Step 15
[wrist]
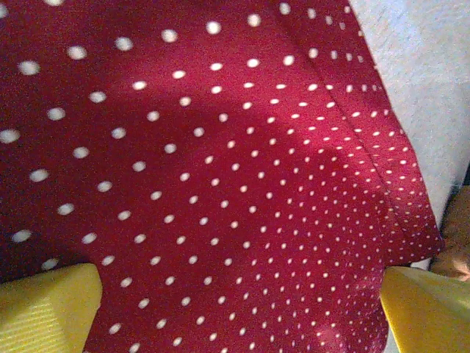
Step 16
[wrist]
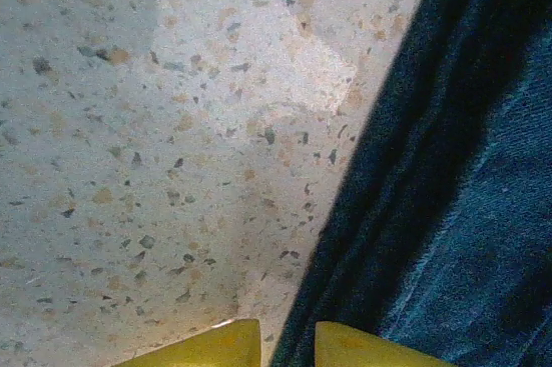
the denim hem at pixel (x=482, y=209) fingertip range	2.6 inches.
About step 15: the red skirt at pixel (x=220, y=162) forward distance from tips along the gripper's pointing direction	1.7 inches.
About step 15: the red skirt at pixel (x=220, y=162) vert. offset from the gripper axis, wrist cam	Up by 0.9 inches.
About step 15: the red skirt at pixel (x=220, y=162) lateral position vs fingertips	Left by 0.3 inches.
